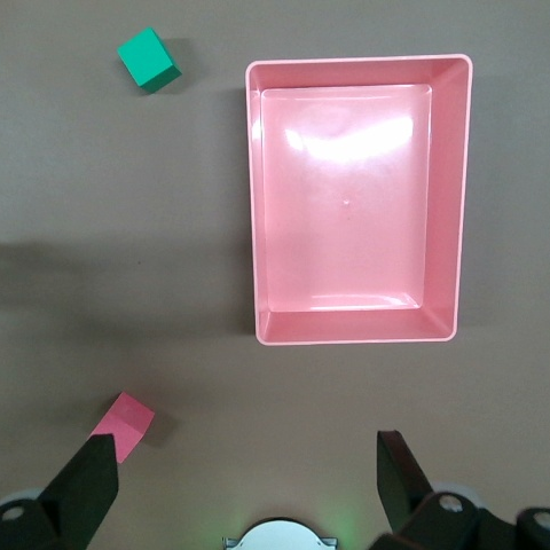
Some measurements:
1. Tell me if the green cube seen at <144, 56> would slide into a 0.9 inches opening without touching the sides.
no
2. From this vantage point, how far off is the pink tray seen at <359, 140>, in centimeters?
57.6 centimeters
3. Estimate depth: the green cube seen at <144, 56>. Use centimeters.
51.2 centimeters
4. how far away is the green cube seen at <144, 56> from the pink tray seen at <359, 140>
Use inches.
11.0 inches
